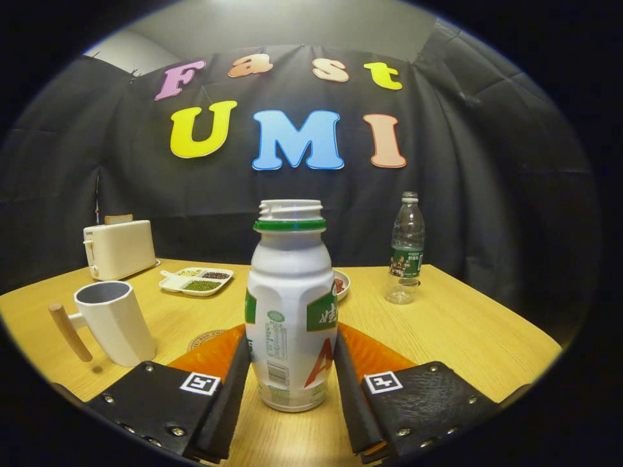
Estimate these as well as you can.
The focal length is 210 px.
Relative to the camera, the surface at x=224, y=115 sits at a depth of 67 cm.
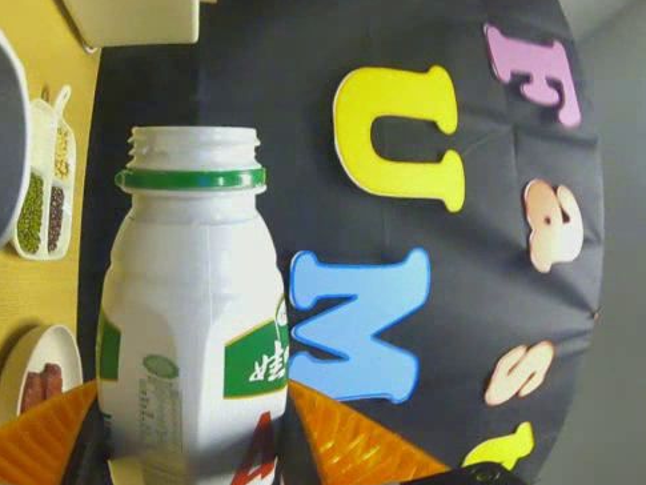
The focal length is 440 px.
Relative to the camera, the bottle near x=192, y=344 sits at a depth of 9 cm.
